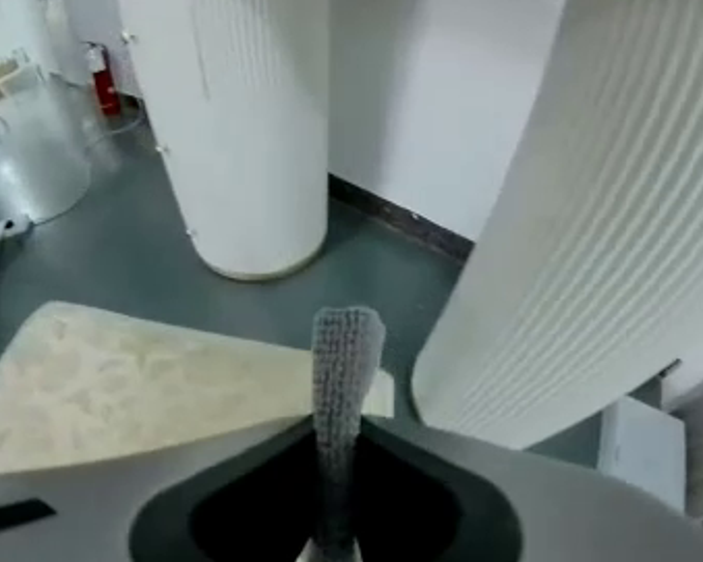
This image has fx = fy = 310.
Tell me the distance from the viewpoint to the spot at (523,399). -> 371 millimeters
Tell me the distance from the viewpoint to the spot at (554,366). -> 309 millimeters
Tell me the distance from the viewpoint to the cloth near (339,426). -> 88 millimeters
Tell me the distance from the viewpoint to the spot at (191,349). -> 217 millimeters
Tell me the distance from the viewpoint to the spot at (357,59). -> 697 millimeters
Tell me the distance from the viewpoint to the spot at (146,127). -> 1400 millimeters
